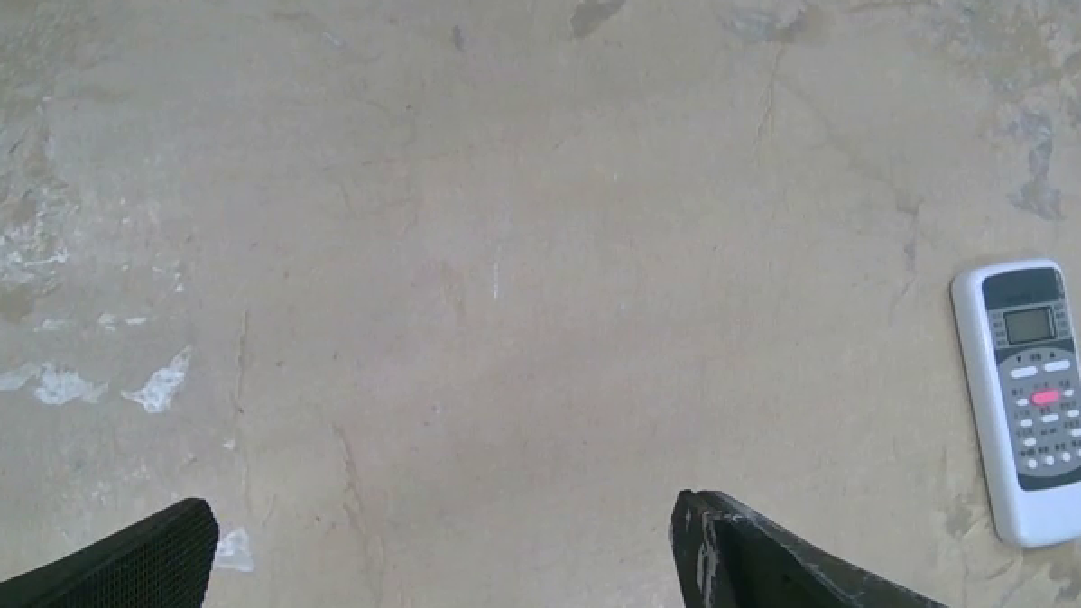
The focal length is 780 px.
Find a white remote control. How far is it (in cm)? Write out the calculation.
Location: (1033, 414)
Edges: (1004, 263), (1056, 541)
Size in pixels = √((1056 - 1004)² + (541 - 263)²) = 283 px
Physical size ≈ 13.2 cm
Distance from the camera = focal length · physical size / size in pixels = 780 · 13.2 / 283 = 36.4 cm
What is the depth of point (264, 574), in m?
0.304
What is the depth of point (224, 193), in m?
0.312
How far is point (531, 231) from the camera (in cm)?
33.5
